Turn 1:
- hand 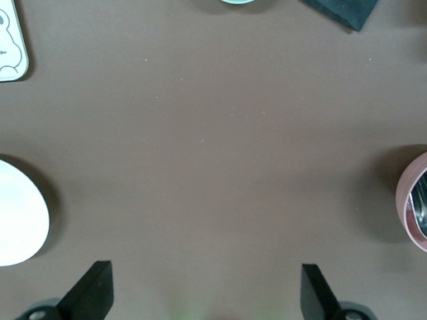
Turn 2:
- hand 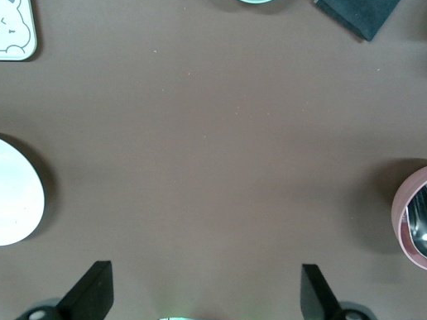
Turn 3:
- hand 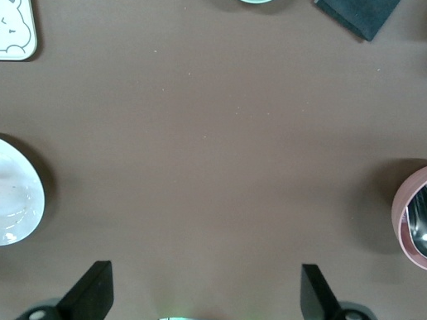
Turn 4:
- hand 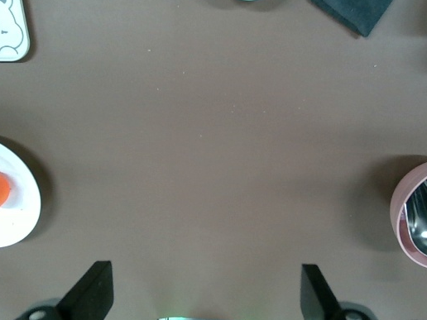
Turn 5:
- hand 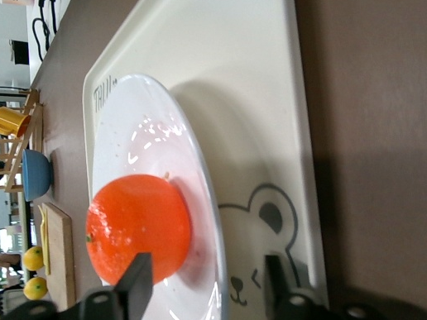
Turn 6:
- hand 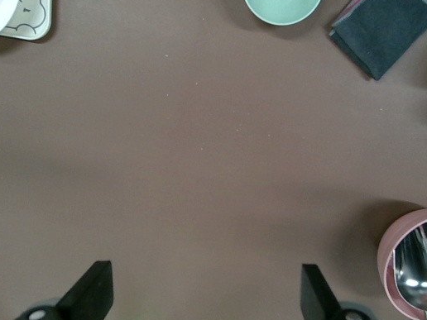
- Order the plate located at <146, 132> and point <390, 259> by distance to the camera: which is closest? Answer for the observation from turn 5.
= point <390, 259>
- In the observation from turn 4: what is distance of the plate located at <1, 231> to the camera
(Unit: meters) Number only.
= 0.628
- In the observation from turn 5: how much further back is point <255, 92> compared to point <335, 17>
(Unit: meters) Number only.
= 0.036
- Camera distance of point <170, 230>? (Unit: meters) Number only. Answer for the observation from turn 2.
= 0.637
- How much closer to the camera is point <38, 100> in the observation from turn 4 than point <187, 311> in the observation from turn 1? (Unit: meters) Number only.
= 0.126
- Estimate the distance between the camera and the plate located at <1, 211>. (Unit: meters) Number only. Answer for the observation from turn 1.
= 0.622
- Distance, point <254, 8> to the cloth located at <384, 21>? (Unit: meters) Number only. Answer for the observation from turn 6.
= 0.211
